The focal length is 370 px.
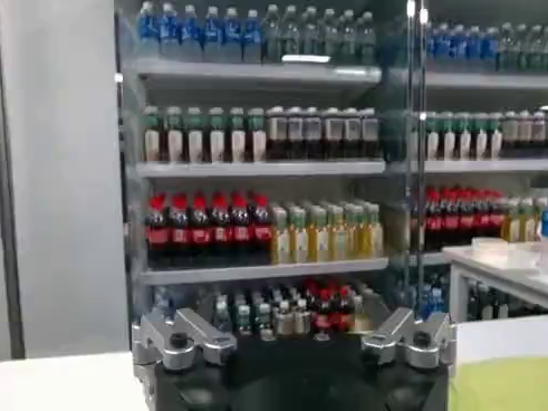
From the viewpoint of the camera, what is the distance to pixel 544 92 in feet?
5.344

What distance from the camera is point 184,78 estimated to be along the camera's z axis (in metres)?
1.296

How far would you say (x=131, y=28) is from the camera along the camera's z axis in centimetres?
119.3

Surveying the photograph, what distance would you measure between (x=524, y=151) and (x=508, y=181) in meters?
0.311

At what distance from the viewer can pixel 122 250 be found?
1.762 metres

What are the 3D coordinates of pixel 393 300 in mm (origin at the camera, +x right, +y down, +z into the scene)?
(442, 354, 1375)

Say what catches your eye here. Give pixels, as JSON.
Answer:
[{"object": "shirt", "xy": [545, 380]}]

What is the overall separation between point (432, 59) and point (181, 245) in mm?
1207

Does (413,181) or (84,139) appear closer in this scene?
(413,181)

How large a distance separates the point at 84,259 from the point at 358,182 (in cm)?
133.4

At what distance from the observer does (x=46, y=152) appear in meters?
1.687

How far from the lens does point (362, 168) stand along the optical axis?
1360 millimetres

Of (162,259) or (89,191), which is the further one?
(89,191)

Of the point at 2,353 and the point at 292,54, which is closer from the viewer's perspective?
the point at 292,54

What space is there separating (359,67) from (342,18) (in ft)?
0.612

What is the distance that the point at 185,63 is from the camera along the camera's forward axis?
1240mm

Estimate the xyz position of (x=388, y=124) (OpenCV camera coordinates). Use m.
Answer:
(0.421, -0.297, 1.361)

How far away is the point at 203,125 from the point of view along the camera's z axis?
1.267 metres
